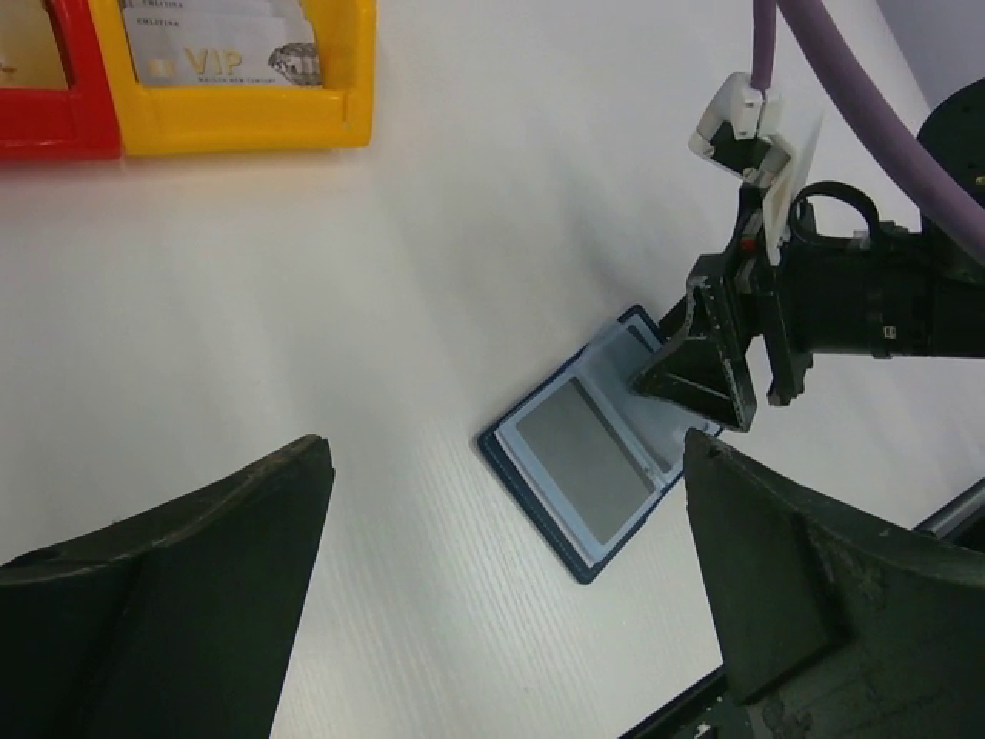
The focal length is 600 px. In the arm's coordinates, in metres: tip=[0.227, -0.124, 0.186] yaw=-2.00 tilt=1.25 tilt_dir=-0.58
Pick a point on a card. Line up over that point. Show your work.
Card: pixel (179, 46)
Going straight down, the gripper lands at: (366, 518)
Offset right in the image ≈ -0.120 m
Offset up in the image ≈ 0.224 m
Image right, in the arm's axes = (cos(yaw), sin(yaw)) = (cos(-2.00), sin(-2.00)) = (-0.416, -0.909)
Image up, in the arm's axes = (-sin(yaw), cos(yaw)) = (0.909, -0.416)
Move = offset right × image right + offset up × image up = -0.120 × (-0.416, -0.909) + 0.224 × (0.909, -0.416) = (0.254, 0.016) m
Goal = tip + move = (0.227, -0.124) + (0.254, 0.016) = (0.481, -0.108) m
Length of the move = √(0.254² + 0.016²) = 0.255 m
Lined up before the move (within 0.02 m)? 0.255 ≥ 0.02, so no
